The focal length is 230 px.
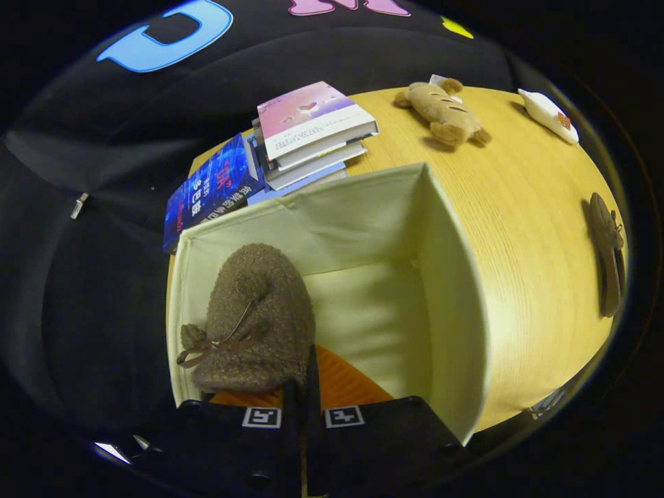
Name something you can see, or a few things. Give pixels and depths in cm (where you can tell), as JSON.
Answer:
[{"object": "tan plush toy", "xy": [445, 111], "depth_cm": 27.4}, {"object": "blue book", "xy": [210, 190], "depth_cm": 36.7}, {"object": "cream fabric storage box", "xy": [457, 277], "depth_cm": 12.4}, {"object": "wooden table", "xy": [532, 200]}, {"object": "brown fuzzy shoe", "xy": [255, 318]}]

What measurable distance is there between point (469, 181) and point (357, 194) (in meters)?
0.25

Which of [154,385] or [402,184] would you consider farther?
[154,385]

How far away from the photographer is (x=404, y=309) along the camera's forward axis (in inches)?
9.47

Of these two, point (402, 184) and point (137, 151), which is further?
point (137, 151)

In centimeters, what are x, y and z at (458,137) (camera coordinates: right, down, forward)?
(20.7, -20.0, 27.5)

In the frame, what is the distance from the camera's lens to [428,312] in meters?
0.23

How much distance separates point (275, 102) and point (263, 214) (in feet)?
1.19

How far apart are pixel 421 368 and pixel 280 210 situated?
0.774 feet

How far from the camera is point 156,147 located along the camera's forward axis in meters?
0.49

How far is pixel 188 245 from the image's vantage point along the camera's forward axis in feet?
0.55

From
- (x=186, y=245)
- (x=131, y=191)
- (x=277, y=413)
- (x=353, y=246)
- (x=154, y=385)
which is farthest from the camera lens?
(x=131, y=191)

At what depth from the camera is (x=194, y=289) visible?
0.16 meters

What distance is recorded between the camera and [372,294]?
0.846 ft

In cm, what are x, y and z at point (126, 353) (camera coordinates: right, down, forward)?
(-63.6, 37.9, 41.6)

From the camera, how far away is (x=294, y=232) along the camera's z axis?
0.633 ft

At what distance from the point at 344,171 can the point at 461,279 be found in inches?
10.59

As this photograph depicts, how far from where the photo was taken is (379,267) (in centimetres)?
26.7
